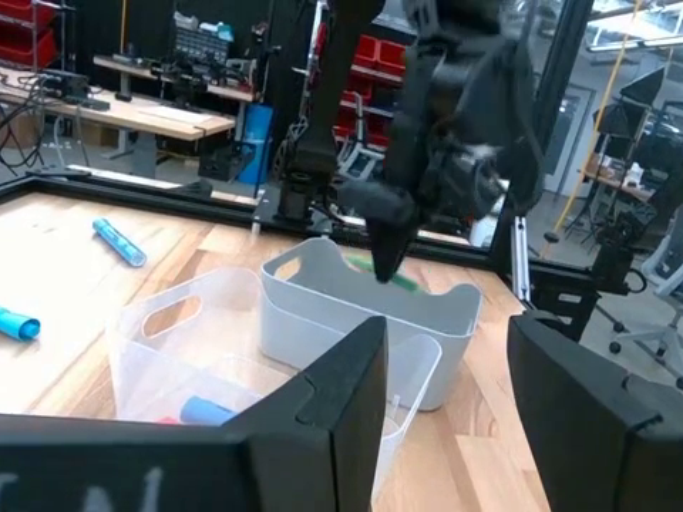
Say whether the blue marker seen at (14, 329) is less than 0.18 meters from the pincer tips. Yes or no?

no

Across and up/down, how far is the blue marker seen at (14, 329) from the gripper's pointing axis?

left: 0.319 meters and down: 0.117 meters

